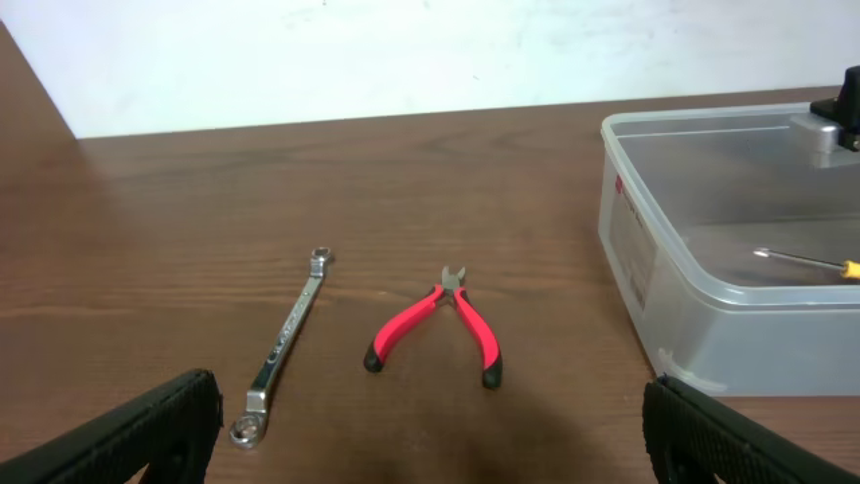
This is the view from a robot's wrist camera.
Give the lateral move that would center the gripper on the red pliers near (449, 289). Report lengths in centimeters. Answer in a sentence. Lining my fingers up with the red pliers near (449, 289) takes a sideways move of 1.3 centimeters to the right.
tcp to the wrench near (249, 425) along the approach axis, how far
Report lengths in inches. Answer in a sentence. To be level with the wrench near (249, 425), the gripper must still advance 4.4 inches.
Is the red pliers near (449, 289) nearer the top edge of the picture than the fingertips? Yes.
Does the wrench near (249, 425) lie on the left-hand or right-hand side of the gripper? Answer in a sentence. In this image, the wrench near (249, 425) sits on the gripper's left.
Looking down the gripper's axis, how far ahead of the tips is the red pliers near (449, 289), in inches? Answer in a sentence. For the fingertips to be even with the red pliers near (449, 289), the arm must advance 8.2 inches.
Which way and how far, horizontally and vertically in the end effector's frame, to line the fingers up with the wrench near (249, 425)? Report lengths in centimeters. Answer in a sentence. The alignment correction needed for the wrench near (249, 425) in the gripper's own frame is 10.8 centimeters to the left and 13.7 centimeters down.
